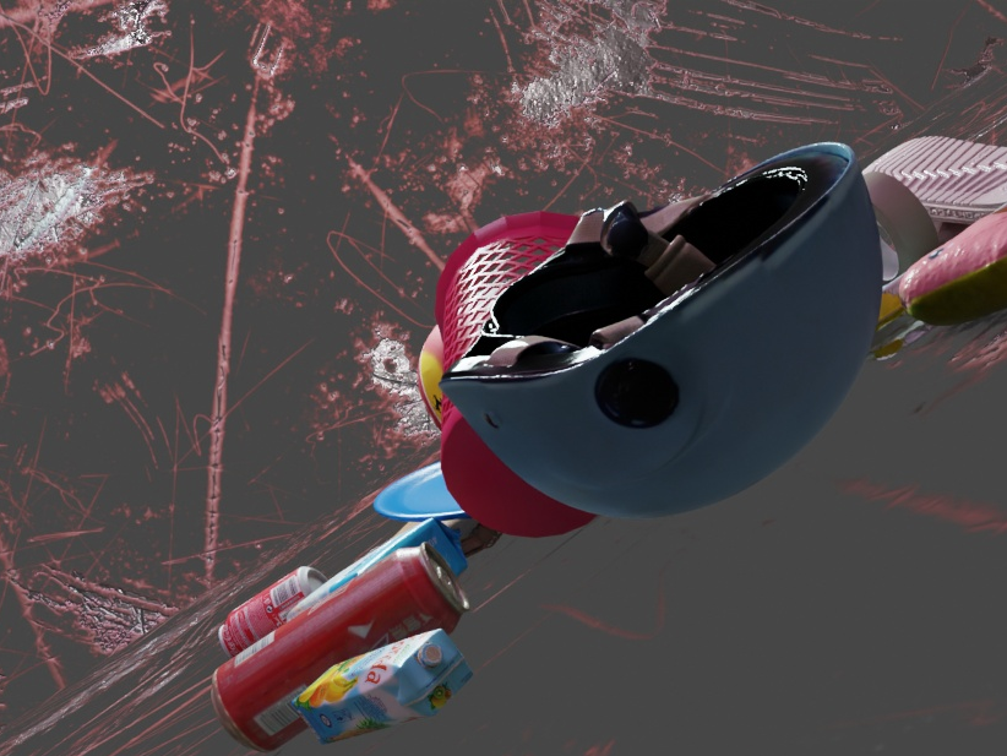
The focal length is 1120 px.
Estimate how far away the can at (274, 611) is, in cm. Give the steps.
Edges: (220, 644), (324, 574)
Actual size ≈ 12.2 cm
Size in pixels = sqrt((324 - 220)^2 + (644 - 574)^2) = 125 px
Depth = focal length * actual size / size in pixels = 1120 * 12.2 / 125 = 109.3 cm
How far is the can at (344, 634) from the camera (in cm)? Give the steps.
Edges: (223, 724), (452, 572)
Actual size ≈ 18.2 cm
Size in pixels = sqrt((452 - 223)^2 + (724 - 572)^2) = 275 px
Depth = focal length * actual size / size in pixels = 1120 * 18.2 / 275 = 74.1 cm
